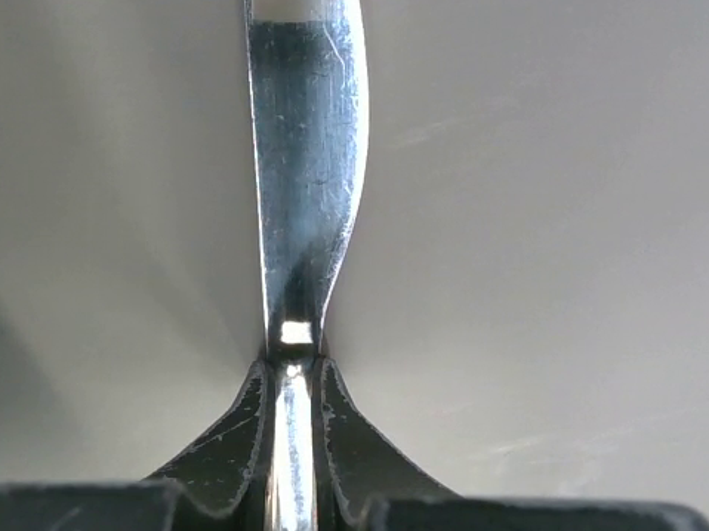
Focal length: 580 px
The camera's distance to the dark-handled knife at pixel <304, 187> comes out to 12.2 cm.
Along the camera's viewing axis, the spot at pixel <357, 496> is 6.9 cm out.
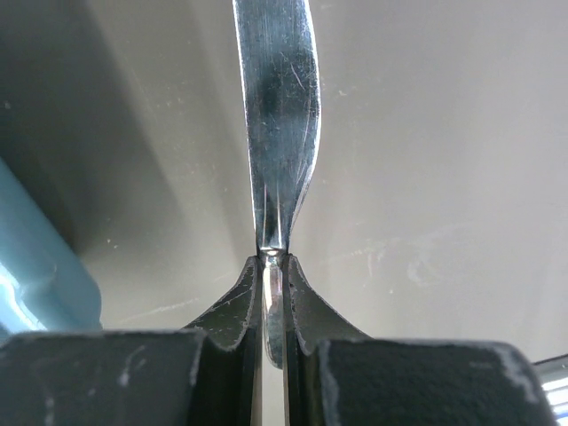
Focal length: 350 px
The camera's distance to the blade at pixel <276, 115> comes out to 12.5 cm.
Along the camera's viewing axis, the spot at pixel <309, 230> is 21.8 cm out.
